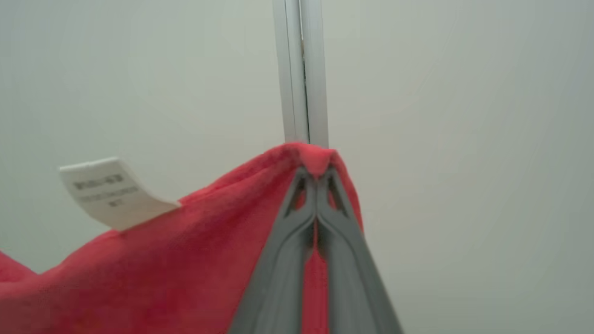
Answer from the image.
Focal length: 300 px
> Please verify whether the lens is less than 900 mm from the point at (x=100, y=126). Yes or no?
yes
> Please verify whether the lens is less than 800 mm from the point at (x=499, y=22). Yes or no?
yes
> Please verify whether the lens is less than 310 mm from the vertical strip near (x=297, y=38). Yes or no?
no
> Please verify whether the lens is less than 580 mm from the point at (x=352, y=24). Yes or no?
yes
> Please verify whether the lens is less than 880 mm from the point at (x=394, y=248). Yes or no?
yes
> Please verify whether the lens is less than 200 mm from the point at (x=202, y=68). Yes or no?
no
